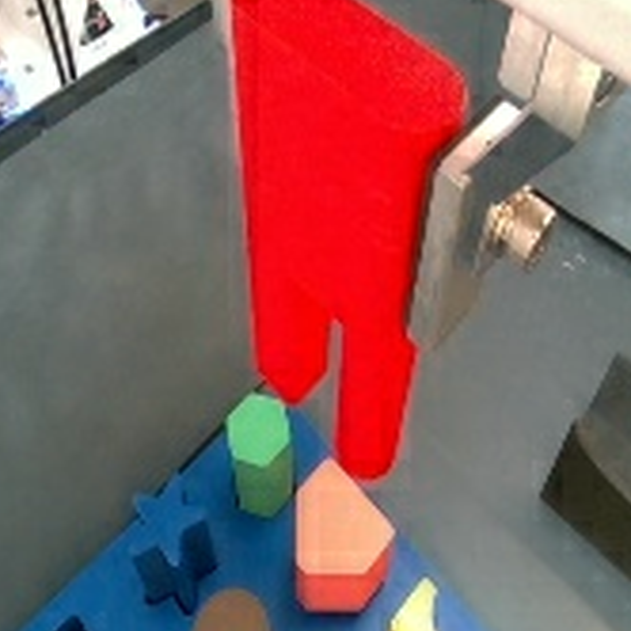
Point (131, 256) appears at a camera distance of 0.437 m.
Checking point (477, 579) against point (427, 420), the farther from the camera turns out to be point (427, 420).
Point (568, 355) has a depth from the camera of 0.515 m.
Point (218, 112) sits 0.479 m from the camera.
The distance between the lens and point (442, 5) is 0.617 m.
